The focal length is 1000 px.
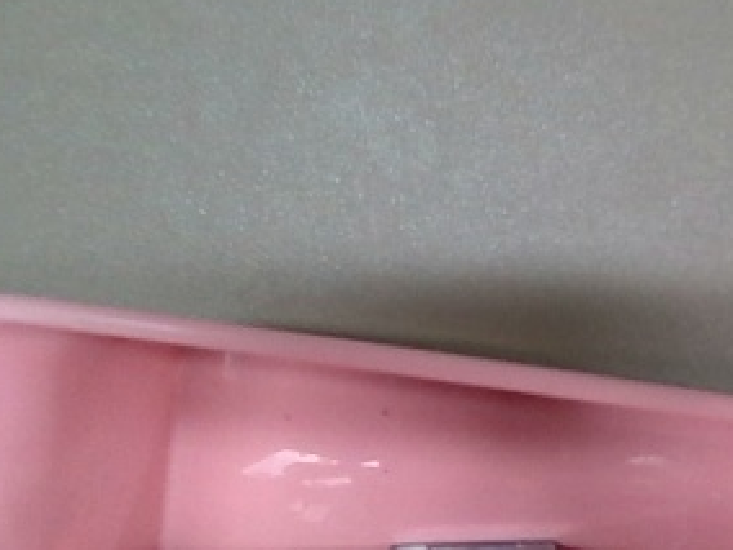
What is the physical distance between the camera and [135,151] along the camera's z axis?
0.20 metres

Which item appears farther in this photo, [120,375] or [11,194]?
[11,194]

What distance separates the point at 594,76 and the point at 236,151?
7.0cm

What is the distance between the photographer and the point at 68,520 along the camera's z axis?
160 millimetres

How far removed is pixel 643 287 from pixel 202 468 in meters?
0.09

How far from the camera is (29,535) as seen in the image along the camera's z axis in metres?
0.15

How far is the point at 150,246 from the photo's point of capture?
203 millimetres

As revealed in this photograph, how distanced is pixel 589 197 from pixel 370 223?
4.3 centimetres

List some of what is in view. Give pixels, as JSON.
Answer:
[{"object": "pink bin", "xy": [491, 404]}]

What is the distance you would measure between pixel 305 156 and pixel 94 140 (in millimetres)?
40

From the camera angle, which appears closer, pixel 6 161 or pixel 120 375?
pixel 120 375

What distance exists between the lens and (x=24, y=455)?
14.5 cm

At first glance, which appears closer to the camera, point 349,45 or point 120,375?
point 120,375

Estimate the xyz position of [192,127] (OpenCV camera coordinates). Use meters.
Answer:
(-0.032, -0.027, 0.201)

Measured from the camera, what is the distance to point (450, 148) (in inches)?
7.69

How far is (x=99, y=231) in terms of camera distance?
0.20 metres

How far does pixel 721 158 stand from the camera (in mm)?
189

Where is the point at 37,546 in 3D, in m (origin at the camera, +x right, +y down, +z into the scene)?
(-0.047, 0.040, 0.151)
